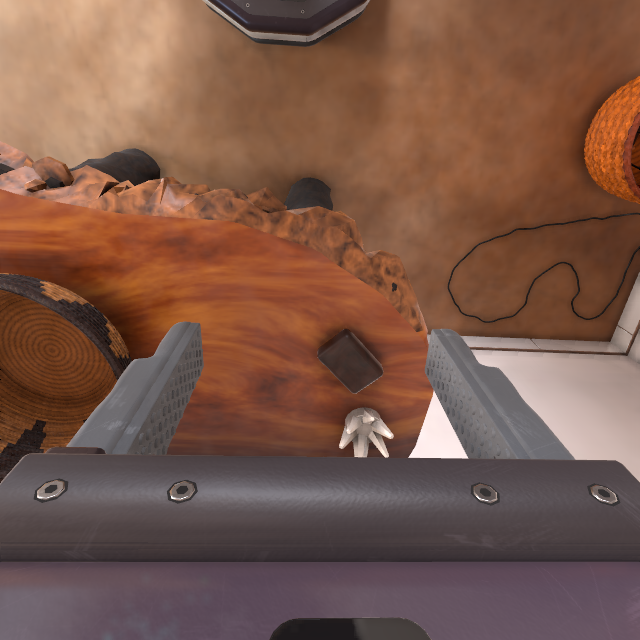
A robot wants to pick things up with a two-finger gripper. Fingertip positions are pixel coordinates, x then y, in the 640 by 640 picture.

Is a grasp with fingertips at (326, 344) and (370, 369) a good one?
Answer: No

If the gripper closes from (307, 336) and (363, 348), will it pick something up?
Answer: No

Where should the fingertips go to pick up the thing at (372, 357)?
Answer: [[328, 373], [371, 342]]

